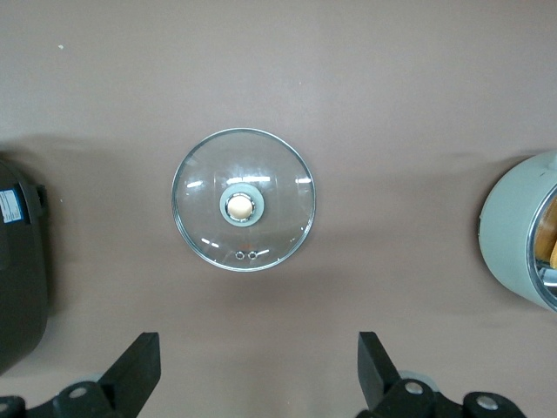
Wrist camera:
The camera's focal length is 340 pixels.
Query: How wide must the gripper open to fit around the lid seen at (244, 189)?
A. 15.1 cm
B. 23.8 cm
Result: B
